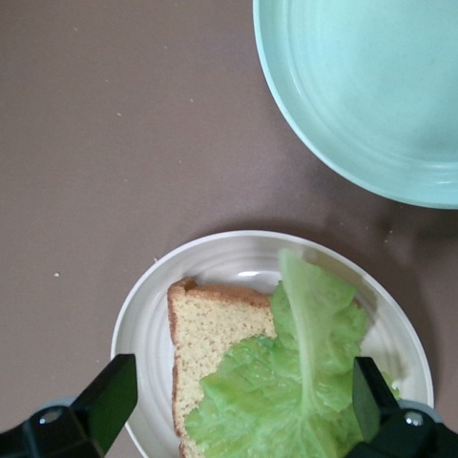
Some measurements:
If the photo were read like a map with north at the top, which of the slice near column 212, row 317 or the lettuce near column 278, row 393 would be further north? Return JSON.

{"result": "the slice"}

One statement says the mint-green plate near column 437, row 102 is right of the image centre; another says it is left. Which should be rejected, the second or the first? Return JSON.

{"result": "the second"}

